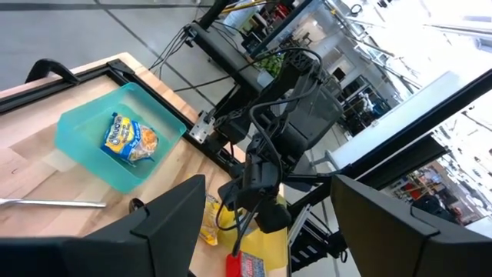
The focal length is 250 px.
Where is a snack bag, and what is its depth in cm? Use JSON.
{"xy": [131, 138], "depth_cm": 55.3}
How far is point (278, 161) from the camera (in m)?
0.421
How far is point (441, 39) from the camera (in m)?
3.760
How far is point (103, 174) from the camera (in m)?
0.473
